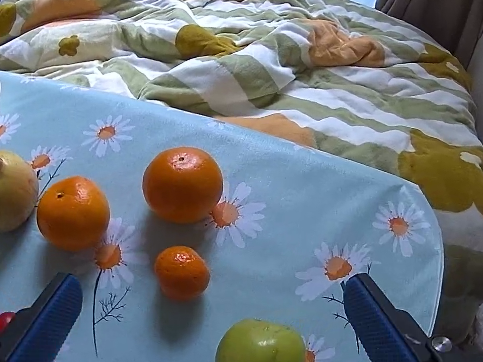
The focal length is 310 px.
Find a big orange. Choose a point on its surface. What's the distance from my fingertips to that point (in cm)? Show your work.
Where the fingertips would meet: at (213, 274), depth ≈ 12.9 cm
Big orange: at (183, 182), depth ≈ 21.0 cm
Forward = object depth - fingertip depth = 21.0 - 12.9 = 8.1 cm
Right of the fingertips ≈ -2.0 cm
Down from the fingertips ≈ -4.1 cm
Straight-line distance = √(forward² + right² + down²) = √(8.1² + (-2.0)² + (-4.1)²) = 9.3 cm
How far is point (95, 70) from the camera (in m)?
0.644
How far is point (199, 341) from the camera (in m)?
0.192
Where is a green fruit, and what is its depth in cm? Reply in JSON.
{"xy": [259, 356], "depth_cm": 14.5}
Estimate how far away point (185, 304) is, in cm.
20.7
